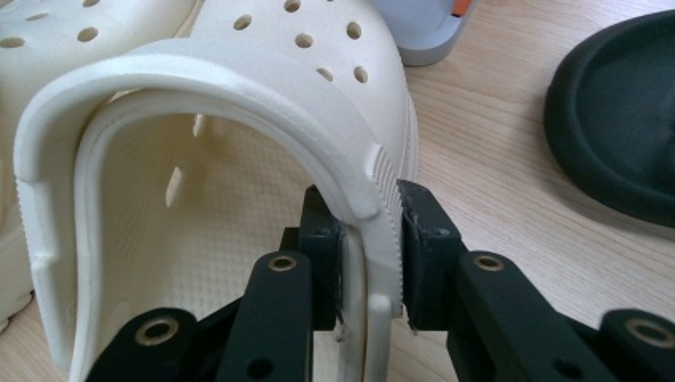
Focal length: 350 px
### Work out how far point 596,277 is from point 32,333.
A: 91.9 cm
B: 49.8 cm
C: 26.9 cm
C

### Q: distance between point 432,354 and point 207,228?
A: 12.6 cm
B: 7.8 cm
A

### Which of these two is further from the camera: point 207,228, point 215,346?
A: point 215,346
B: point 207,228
B

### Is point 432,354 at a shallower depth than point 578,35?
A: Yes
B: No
A

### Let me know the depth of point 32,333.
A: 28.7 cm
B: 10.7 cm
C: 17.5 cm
C

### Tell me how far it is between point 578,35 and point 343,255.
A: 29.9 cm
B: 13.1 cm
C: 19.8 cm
C

